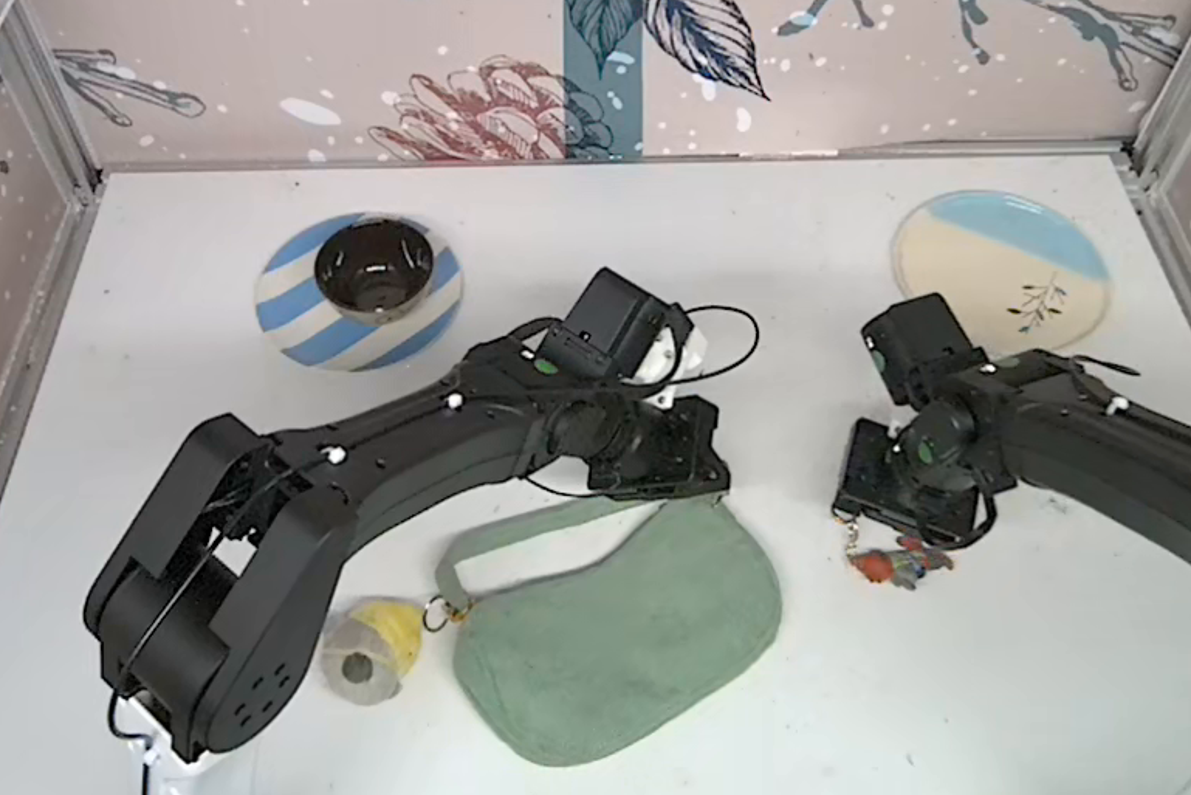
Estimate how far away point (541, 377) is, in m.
0.697
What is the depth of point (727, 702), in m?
0.867
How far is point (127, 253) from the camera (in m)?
1.184
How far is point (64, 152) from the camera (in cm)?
122.5
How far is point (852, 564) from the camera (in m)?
0.924
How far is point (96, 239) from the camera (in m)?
1.187
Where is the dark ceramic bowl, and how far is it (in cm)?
(350, 258), 107.4 cm
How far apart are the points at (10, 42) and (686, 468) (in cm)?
80.2
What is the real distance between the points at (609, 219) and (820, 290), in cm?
22.9
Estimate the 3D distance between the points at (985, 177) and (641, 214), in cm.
38.3
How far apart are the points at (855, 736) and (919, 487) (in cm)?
21.4
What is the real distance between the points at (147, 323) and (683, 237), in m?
0.544
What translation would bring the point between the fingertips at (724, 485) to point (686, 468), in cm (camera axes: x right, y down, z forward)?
-4.1, -3.2, -10.0
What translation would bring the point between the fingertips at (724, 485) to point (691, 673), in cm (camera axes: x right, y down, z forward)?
-2.8, 14.1, -1.9
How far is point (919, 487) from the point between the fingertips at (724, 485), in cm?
15.8
